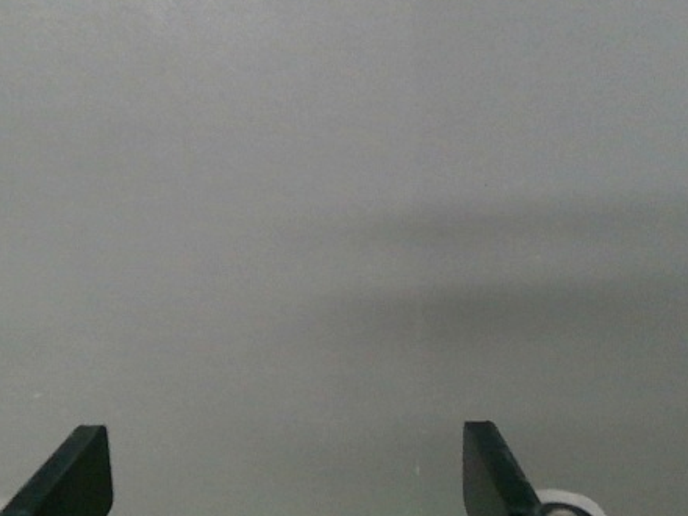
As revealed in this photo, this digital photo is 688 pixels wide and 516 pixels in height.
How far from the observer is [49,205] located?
0.55 meters

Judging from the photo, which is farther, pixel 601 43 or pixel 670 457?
pixel 670 457

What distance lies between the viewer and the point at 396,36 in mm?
503

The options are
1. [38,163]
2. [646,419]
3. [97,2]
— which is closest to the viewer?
[97,2]

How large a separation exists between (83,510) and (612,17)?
527 millimetres

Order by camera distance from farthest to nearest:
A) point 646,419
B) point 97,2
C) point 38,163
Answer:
point 646,419
point 38,163
point 97,2

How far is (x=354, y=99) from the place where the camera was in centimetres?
51.9

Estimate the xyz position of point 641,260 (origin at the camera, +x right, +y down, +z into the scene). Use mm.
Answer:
(274, 2, 564)

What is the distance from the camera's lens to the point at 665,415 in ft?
2.01

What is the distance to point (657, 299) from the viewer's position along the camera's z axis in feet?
1.89

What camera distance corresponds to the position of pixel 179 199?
1.785 feet

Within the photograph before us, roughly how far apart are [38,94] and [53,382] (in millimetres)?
280

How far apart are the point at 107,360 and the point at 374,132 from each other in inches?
13.39

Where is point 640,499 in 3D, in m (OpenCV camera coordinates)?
(0.306, 0.249, 0.641)

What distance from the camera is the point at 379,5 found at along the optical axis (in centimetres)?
49.6

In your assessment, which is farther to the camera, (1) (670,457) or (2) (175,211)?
(1) (670,457)

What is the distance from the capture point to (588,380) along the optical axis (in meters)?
0.60

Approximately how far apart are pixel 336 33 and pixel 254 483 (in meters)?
0.45

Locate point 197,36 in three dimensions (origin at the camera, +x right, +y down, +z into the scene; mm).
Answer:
(-124, -188, 502)

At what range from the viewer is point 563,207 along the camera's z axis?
54.8 cm

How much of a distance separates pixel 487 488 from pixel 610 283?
491 millimetres

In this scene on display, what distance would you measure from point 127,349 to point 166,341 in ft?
0.13

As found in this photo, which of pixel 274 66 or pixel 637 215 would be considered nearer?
pixel 274 66
